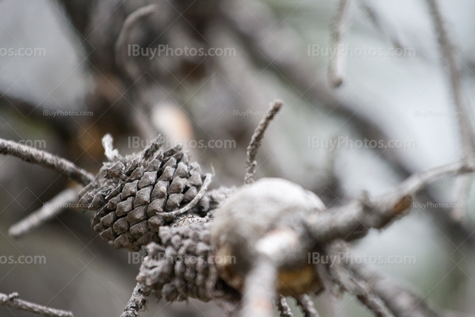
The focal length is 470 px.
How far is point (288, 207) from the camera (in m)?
0.13
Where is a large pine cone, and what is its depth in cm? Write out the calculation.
Position in the image: (143, 193)
Edge pixels: (85, 208), (201, 172)
Size in pixels = √((201 - 85)² + (208 - 172)²) = 121 px
Real size ≈ 4.4 cm
Depth = focal length · real size / size in pixels = 470 · 4.4 / 121 = 17.1 cm
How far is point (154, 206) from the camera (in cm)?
16.5
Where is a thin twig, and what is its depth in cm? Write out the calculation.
Position in the image: (258, 140)
Edge pixels: (244, 181), (275, 99)
Size in pixels = √((275 - 244)² + (181 - 99)²) = 88 px
Real size ≈ 2.9 cm
Depth = focal length · real size / size in pixels = 470 · 2.9 / 88 = 15.5 cm
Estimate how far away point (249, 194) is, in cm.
13.1
